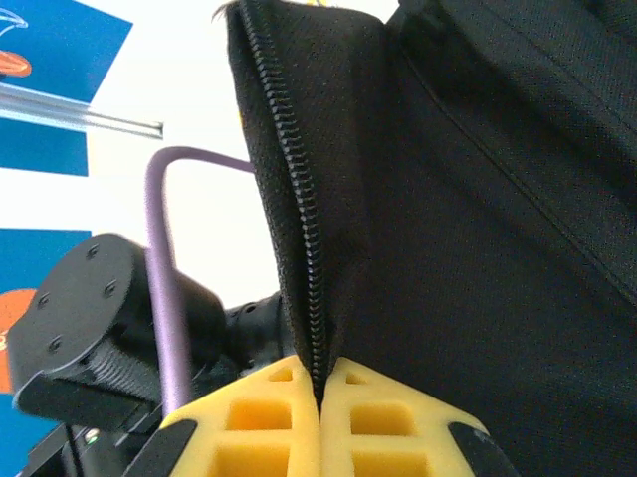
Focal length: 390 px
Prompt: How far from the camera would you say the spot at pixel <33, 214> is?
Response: about 681 mm

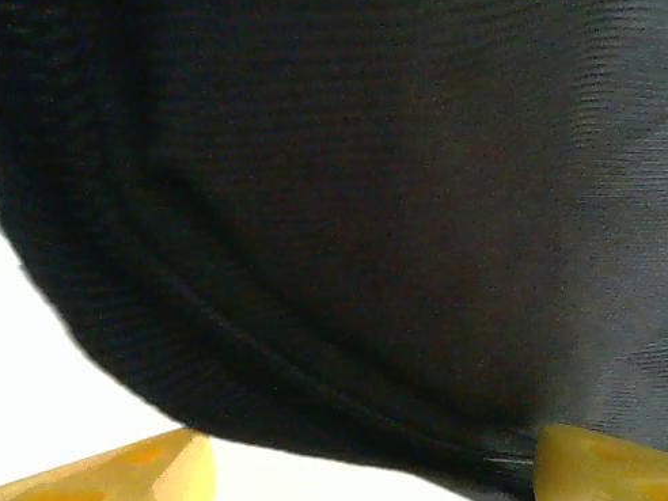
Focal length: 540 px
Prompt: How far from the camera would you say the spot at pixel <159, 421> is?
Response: about 171 mm

